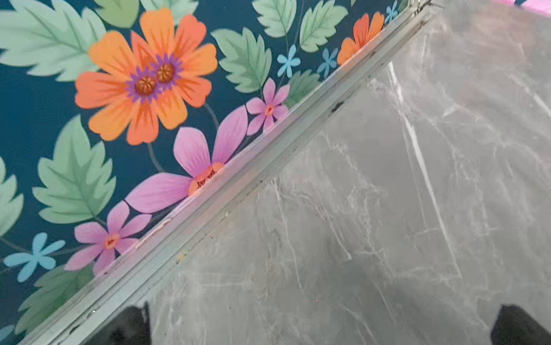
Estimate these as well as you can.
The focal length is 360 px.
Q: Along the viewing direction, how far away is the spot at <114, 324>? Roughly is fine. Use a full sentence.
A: In camera coordinates, the spot at <114, 324> has a depth of 10 centimeters.
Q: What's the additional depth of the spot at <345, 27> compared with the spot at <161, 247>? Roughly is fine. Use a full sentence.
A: Behind the spot at <161, 247>, at a greater camera distance, sits the spot at <345, 27>, by 7 centimeters.
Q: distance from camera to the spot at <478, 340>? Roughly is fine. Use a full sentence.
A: The camera sees the spot at <478, 340> at a depth of 20 centimeters.
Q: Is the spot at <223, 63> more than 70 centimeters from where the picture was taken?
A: no
